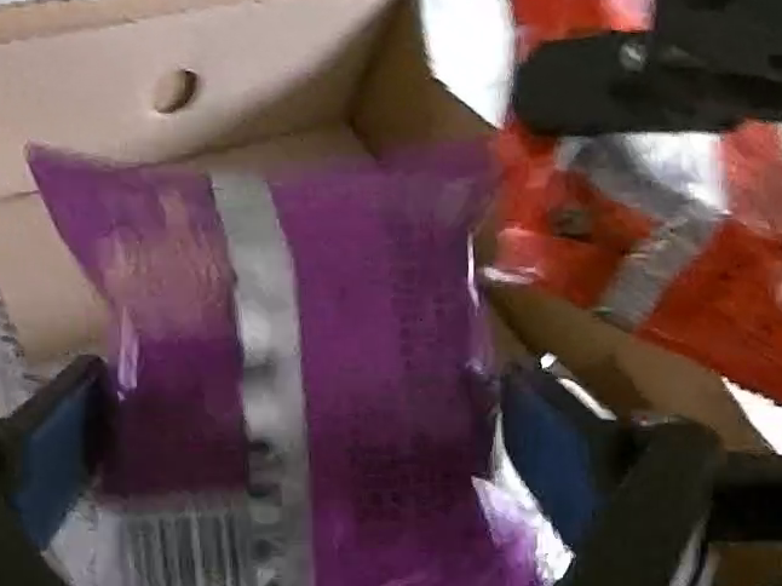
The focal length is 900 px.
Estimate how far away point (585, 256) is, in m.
0.163
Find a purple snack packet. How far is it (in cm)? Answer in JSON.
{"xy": [304, 420], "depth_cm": 12.4}
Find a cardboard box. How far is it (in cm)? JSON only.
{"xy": [304, 61], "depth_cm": 34.0}
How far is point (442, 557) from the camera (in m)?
0.119
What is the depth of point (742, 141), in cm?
17.4
